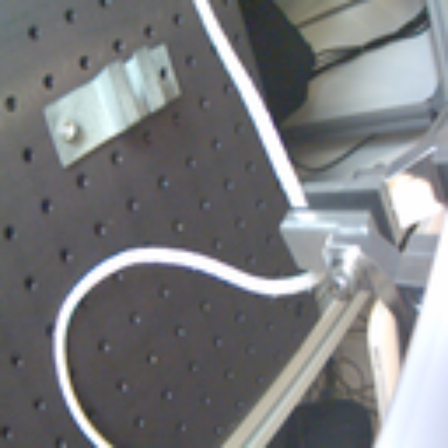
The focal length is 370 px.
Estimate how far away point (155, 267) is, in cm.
24.5
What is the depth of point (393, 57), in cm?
85.5
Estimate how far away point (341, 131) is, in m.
1.005
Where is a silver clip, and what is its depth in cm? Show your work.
Pixel: (106, 106)
Edges: (97, 79), (127, 127)
Size in the image = sqrt((127 - 97)^2 + (127 - 79)^2) = 57 px
True size: about 3.3 cm
Depth = focal length * true size / size in the image = 370 * 3.3 / 57 = 21.4 cm
